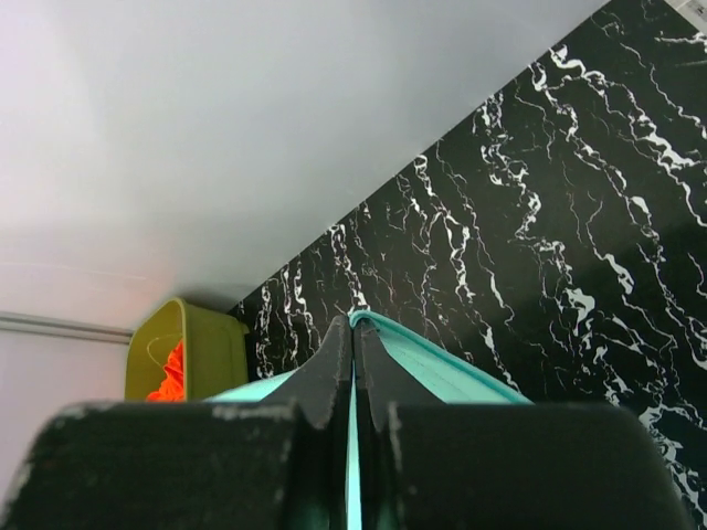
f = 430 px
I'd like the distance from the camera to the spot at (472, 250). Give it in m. About 0.635 meters
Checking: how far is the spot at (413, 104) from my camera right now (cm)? About 65.6 centimeters
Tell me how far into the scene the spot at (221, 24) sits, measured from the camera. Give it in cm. About 48.9 centimeters
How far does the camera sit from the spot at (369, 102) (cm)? About 63.2 centimeters
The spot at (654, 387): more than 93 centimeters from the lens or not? No
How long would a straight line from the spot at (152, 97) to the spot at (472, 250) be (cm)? About 47.5 centimeters
